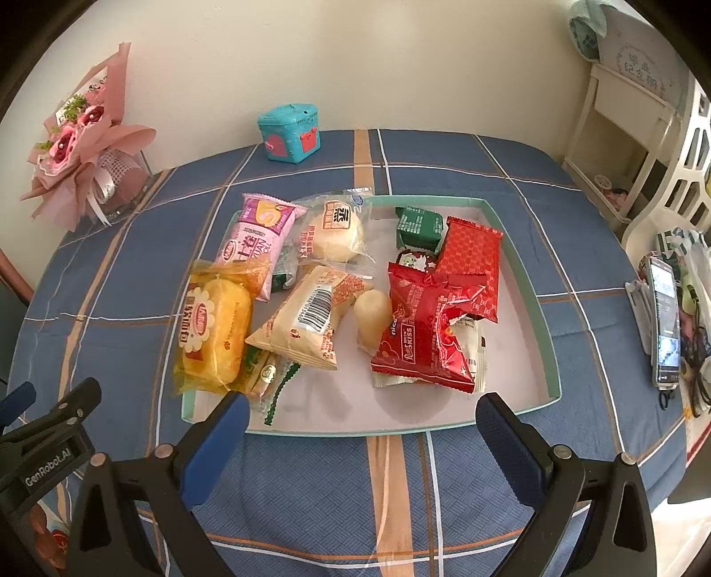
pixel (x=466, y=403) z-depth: 193 mm.
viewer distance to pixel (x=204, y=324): 150 mm.
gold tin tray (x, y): No gold tin tray in this image.
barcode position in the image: (x=307, y=320)
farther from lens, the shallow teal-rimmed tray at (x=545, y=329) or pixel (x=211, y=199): Pixel (x=211, y=199).
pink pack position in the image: (x=258, y=240)
